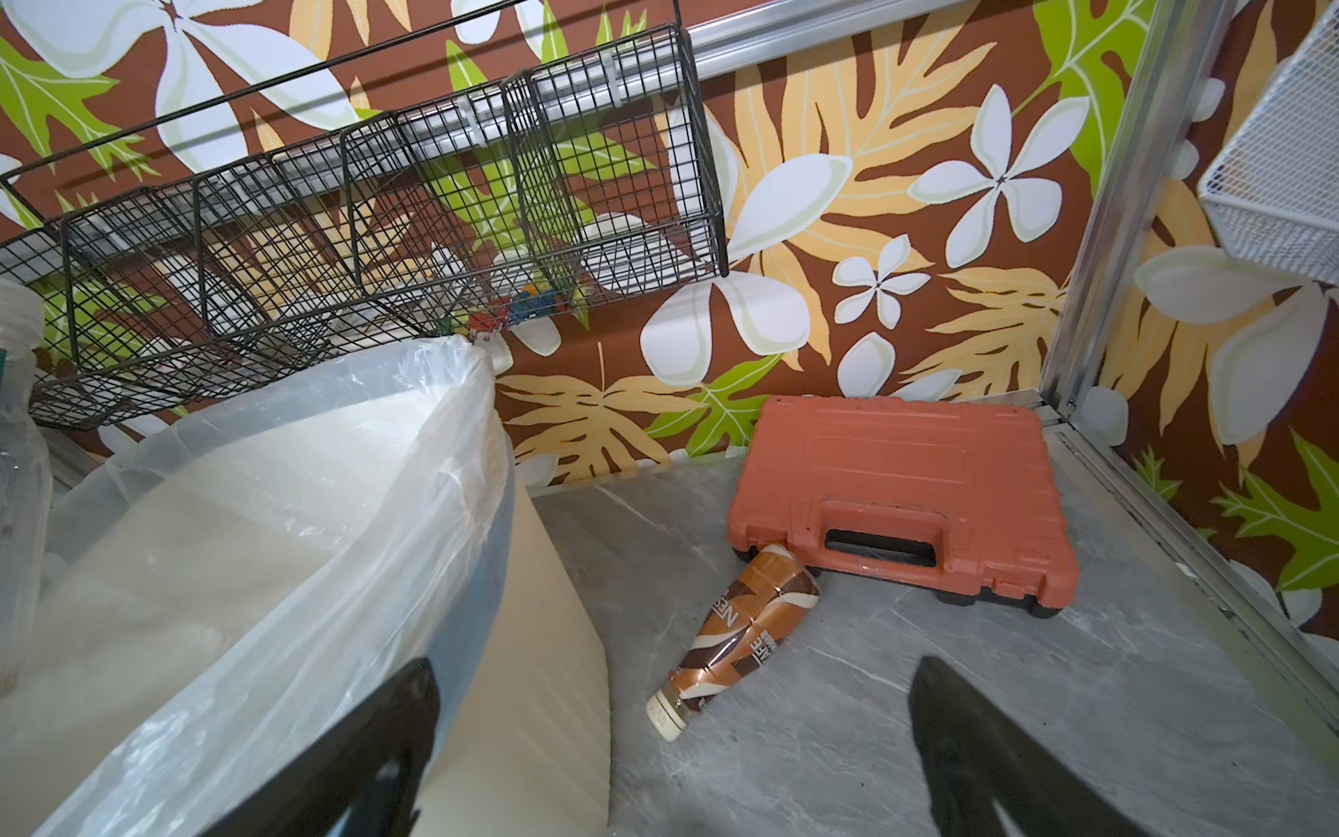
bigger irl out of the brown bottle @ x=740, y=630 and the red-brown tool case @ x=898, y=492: the red-brown tool case
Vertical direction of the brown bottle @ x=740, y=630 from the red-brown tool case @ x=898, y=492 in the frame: down
